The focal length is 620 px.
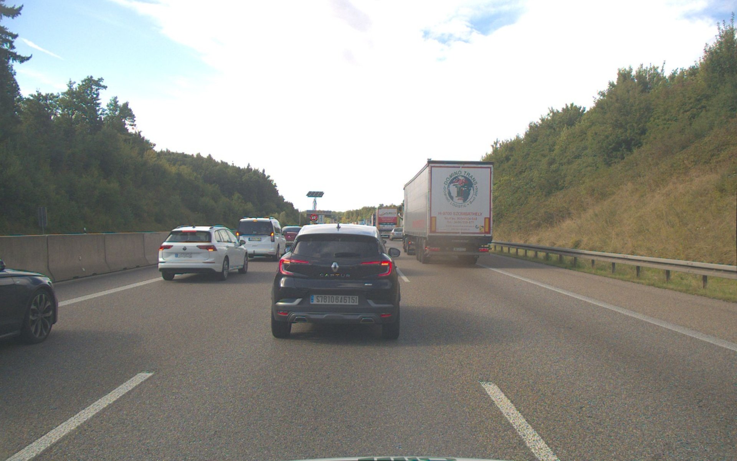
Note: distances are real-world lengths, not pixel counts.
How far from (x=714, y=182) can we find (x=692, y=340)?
24917mm

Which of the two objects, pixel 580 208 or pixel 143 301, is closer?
pixel 143 301

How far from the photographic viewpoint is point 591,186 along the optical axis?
148 ft

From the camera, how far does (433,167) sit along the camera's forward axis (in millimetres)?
23955

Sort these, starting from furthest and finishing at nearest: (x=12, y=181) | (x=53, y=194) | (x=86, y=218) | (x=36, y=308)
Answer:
(x=86, y=218) > (x=53, y=194) > (x=12, y=181) > (x=36, y=308)

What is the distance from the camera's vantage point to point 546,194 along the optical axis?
53871 millimetres

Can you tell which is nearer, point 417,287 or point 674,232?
point 417,287

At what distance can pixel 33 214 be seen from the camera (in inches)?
2179

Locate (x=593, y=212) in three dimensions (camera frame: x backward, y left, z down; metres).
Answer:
(-40.28, -14.21, -0.89)

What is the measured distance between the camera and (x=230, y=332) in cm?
894

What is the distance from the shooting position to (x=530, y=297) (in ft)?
46.2

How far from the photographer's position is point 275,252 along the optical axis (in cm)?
2651

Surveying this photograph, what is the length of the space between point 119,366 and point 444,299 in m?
7.92

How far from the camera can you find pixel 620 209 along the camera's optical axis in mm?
36985

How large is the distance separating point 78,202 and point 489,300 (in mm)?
66286

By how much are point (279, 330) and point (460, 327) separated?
312 cm

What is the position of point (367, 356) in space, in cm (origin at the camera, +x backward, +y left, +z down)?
(-758, 8, 151)

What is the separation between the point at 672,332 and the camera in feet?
31.1

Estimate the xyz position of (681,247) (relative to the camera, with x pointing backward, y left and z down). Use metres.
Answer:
(-23.93, -11.87, 0.78)

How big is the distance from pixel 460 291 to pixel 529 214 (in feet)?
106

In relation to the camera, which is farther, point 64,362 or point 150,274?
point 150,274

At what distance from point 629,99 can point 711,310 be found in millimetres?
44171

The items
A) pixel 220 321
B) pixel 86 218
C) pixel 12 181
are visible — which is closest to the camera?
pixel 220 321
